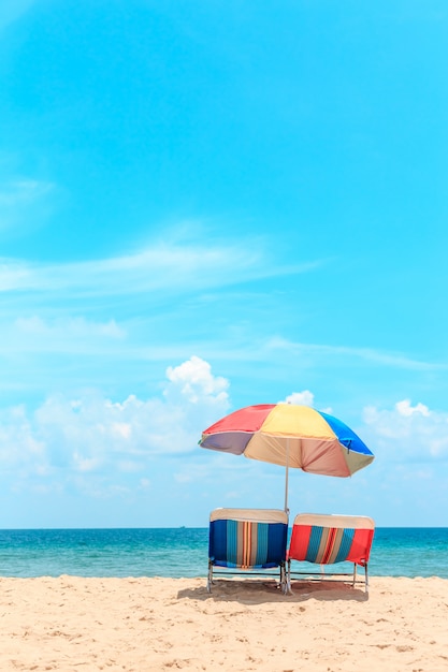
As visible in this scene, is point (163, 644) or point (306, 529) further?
point (306, 529)

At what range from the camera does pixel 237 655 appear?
213 inches

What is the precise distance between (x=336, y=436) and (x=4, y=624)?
3.89 meters

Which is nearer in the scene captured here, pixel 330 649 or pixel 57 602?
pixel 330 649

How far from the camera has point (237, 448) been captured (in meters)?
9.29

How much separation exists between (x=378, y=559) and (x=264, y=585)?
1547cm

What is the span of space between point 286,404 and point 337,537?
5.31 ft

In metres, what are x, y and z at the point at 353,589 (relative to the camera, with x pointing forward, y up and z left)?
(8.19, -3.02, -1.54)

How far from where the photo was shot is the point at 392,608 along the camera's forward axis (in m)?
7.16

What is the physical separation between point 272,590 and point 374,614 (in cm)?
157

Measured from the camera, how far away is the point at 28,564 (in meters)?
19.6

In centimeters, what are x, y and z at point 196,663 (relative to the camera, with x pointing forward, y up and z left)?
(517, -246, 21)

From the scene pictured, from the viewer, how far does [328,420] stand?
799 centimetres

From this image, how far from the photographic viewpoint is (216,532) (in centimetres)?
763

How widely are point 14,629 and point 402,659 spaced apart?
11.2 ft

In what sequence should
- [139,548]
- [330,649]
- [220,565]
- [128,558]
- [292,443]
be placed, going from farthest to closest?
[139,548], [128,558], [292,443], [220,565], [330,649]

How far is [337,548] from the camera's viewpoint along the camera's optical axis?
773cm

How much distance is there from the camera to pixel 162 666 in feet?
16.8

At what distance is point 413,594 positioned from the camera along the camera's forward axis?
8.19 meters

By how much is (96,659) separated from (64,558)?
62.6ft

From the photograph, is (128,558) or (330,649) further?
(128,558)

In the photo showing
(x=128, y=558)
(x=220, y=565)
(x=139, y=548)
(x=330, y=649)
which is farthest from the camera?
(x=139, y=548)

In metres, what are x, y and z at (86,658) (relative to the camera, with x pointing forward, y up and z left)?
(5.28, -2.47, 1.05)
